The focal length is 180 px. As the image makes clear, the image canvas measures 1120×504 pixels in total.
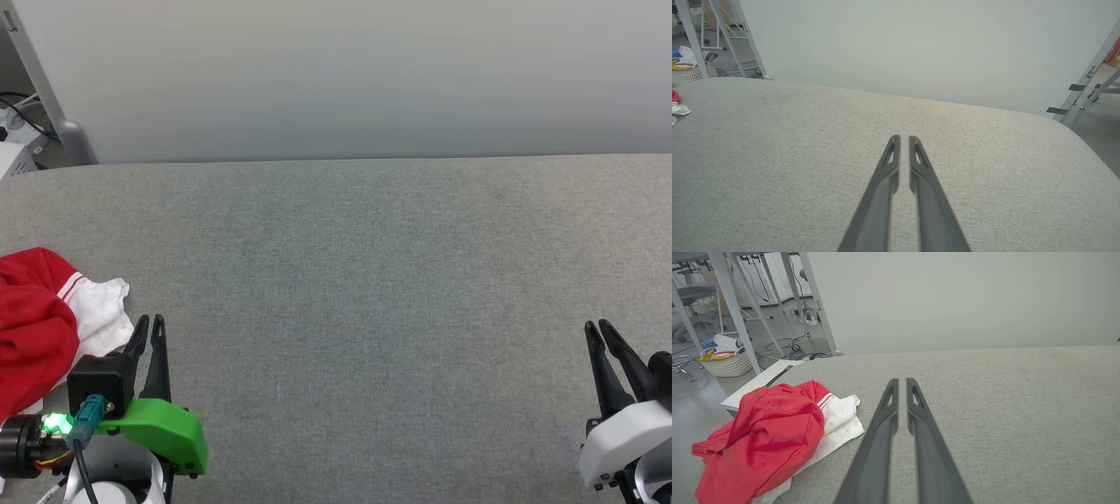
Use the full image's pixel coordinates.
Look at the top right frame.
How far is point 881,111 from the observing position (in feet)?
1.260

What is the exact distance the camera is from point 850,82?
713 mm

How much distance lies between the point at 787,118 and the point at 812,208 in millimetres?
203

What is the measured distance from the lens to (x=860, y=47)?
61.3cm

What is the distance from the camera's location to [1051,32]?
1.536 feet

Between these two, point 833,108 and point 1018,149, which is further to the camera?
point 833,108

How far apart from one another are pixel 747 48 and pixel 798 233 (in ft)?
7.895

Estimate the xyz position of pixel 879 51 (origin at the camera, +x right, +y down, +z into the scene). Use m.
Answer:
(-0.057, -0.255, 0.610)

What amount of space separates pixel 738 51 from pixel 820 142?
2258mm

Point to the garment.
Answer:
(673, 105)

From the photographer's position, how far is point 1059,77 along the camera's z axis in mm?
536

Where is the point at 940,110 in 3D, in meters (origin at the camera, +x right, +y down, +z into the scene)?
(0.105, -0.036, 0.412)

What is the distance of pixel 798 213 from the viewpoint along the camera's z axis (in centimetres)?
21.0

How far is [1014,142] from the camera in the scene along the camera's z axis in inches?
13.15

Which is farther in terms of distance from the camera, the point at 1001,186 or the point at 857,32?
the point at 857,32

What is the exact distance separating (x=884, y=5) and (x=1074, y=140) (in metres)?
0.591

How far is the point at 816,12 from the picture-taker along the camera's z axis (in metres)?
0.572

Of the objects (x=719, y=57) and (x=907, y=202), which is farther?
(x=719, y=57)
